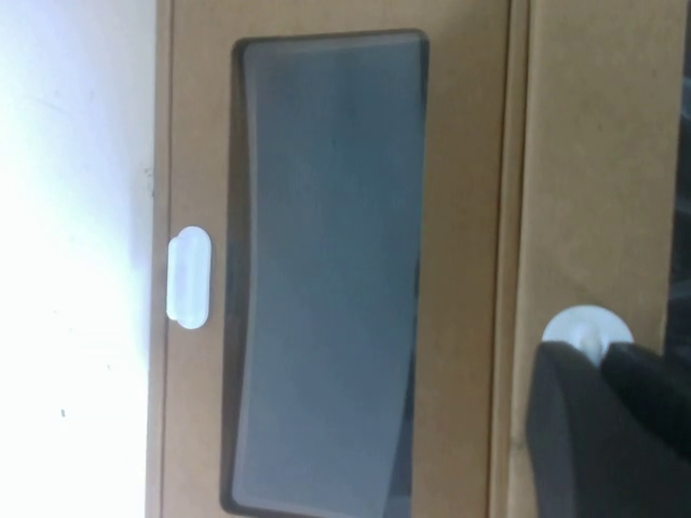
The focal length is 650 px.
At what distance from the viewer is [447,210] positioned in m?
0.120

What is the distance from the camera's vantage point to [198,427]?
0.452 ft

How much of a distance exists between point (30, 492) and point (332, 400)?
116 mm

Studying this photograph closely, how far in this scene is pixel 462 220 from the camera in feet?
0.392

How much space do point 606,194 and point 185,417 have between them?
3.66 inches

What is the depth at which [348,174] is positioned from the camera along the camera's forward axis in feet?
0.401

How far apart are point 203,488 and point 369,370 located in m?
0.045

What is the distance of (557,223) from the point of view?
4.49 inches

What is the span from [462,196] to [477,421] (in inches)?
1.69

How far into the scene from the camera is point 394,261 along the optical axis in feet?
0.405

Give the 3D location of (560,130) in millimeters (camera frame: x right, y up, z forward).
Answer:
(38, 23, 112)

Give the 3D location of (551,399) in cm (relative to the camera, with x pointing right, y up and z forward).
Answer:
(2.9, -1.8, 8.8)

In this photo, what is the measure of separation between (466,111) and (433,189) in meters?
0.015

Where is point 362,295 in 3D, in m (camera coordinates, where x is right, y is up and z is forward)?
(0.005, -0.006, 0.126)

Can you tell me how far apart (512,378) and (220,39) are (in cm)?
8.4

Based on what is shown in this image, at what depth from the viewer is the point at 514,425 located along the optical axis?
0.390ft

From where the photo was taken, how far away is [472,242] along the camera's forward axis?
120 millimetres

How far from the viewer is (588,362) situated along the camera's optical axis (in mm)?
102
